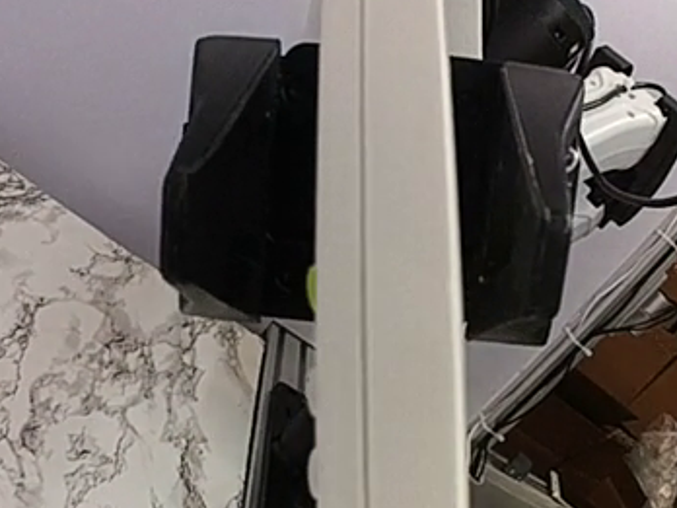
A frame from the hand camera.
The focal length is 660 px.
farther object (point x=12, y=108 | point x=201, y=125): Point x=12, y=108
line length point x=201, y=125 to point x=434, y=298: 2.3 inches
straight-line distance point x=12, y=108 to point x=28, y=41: 2.9 inches
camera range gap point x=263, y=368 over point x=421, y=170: 22.9 inches
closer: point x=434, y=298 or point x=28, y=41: Point x=434, y=298
